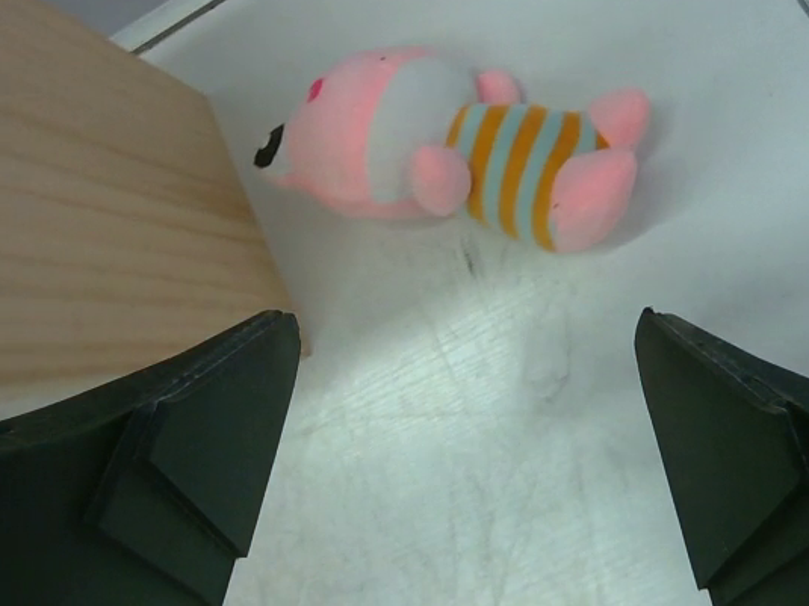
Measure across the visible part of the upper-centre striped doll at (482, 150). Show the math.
Actual span ≈ 17.1 cm
Endpoints: (295, 114), (633, 179)
Span in pixels = √((633 - 295)² + (179 - 114)²) = 344 px
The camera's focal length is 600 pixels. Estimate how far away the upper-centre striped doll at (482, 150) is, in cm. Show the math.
Depth = focal length · actual span / span in pixels = 600 · 17.1 / 344 = 29.8 cm
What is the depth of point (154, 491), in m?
0.084
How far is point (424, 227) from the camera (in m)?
0.365
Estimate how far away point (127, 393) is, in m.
0.090
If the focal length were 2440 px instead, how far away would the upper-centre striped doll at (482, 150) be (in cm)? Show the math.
Depth = focal length · actual span / span in pixels = 2440 · 17.1 / 344 = 121.3 cm
